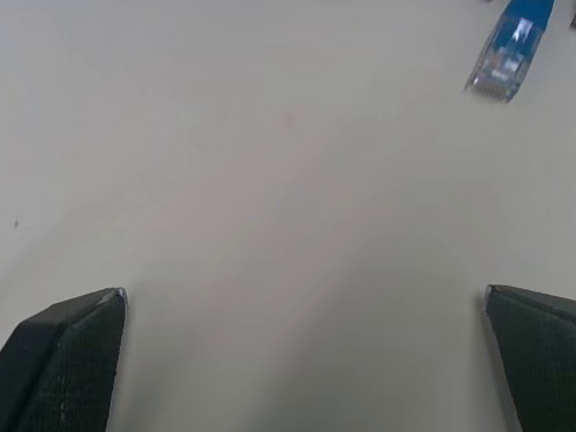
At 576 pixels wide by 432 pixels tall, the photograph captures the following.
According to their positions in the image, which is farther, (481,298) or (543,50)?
(543,50)

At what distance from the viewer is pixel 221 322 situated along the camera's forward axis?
10.1 centimetres

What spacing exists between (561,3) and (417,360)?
11.4 centimetres

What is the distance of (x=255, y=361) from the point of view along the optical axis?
0.097m

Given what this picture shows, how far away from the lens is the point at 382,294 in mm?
105

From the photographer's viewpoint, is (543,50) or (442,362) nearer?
(442,362)

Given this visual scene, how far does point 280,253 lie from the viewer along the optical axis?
0.109 meters

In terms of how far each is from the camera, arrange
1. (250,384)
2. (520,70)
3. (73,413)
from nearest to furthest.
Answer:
(73,413) → (250,384) → (520,70)

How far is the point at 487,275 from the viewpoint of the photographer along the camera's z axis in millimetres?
107

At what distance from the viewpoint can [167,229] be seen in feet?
0.369

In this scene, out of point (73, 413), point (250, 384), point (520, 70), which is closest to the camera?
point (73, 413)

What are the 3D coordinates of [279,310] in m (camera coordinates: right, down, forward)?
(-0.002, 0.018, 0.103)

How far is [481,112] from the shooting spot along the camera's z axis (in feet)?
0.437

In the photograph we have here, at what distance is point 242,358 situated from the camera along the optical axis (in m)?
0.098

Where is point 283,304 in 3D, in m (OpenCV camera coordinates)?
(-0.001, 0.017, 0.103)

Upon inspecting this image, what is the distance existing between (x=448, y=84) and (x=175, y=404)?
10.1 centimetres

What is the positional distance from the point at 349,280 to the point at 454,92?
0.061 meters

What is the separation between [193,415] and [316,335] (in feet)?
0.089

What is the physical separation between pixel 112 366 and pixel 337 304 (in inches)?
1.70

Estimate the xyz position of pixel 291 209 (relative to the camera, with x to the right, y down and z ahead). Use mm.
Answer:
(1, -1, 115)

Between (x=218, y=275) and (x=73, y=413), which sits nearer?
(x=73, y=413)

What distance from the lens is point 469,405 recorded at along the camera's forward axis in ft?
0.309
